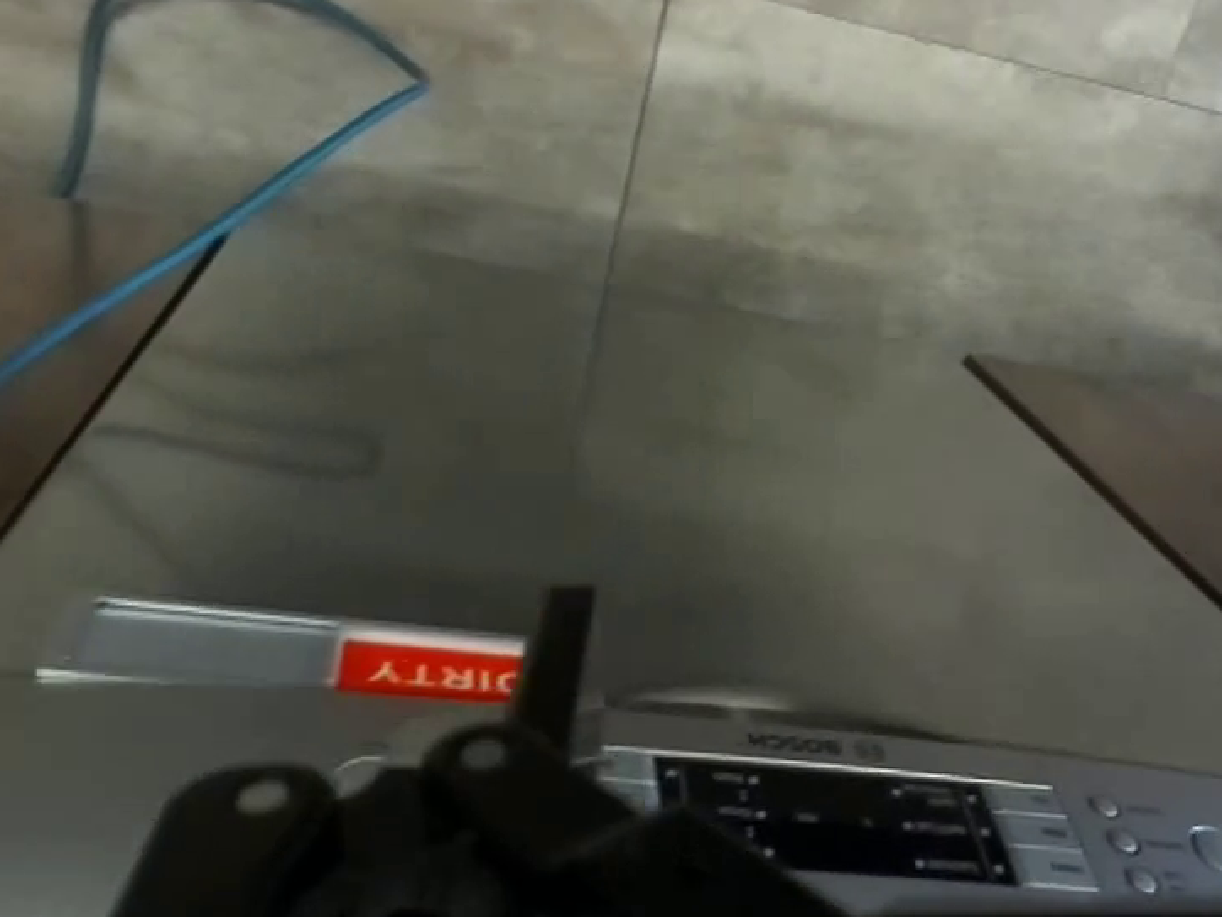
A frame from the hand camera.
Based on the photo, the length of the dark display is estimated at 0.106 m.
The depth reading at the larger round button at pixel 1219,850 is 0.450 m.
